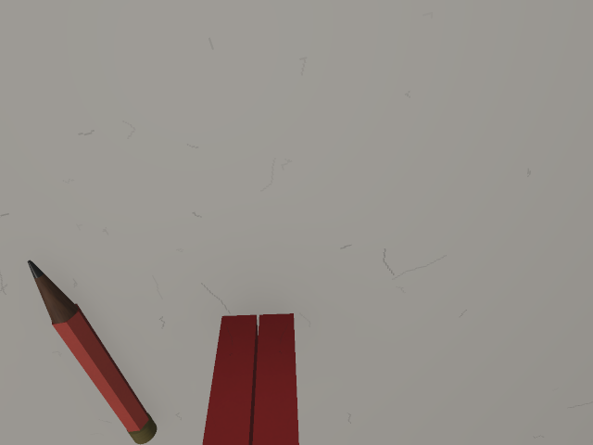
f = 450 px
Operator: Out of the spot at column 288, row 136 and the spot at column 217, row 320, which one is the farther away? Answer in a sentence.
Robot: Given the spot at column 288, row 136 and the spot at column 217, row 320, the farther one from the lens is the spot at column 217, row 320.
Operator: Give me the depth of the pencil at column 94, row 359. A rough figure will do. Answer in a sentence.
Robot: The pencil at column 94, row 359 sits 14 centimeters from the camera.
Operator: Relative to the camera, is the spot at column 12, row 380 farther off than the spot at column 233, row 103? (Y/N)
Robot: Y
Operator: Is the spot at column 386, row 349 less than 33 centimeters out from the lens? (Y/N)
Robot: Y
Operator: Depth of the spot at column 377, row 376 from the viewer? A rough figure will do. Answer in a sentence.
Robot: The camera is separated from the spot at column 377, row 376 by 16 centimeters.
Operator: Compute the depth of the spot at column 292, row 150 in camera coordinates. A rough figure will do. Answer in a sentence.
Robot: The range from the camera to the spot at column 292, row 150 is 11 centimeters.
